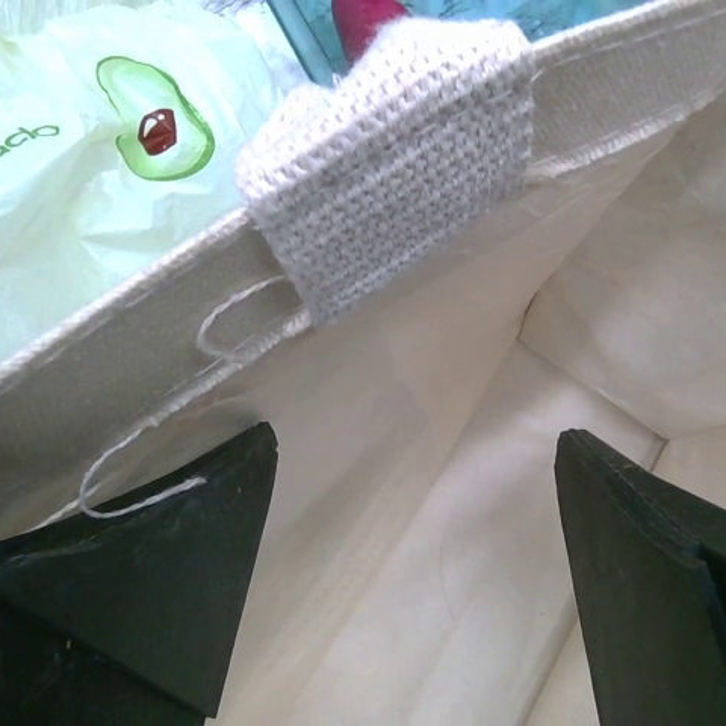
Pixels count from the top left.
the pale green bag at (62,167) side relative to gripper (left/right) = left
forward distance from the jaw tips along the gripper's pointing direction to the pale green bag at (62,167) = 121 mm
